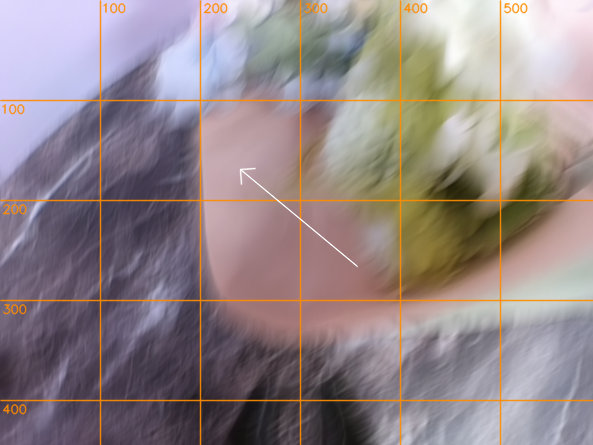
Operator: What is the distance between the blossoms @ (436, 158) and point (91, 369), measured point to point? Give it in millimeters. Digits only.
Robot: 215
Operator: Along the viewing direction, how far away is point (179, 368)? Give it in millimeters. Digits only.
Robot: 153
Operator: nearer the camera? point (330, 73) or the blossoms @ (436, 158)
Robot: blossoms @ (436, 158)
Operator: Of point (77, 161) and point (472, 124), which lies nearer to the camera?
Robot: point (472, 124)
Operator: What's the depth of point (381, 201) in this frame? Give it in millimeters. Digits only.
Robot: 122
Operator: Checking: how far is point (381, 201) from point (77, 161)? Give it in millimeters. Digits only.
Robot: 249
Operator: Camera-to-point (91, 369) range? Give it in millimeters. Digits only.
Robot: 154
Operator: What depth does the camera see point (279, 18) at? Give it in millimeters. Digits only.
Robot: 179
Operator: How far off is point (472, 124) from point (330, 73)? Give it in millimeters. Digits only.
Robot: 114
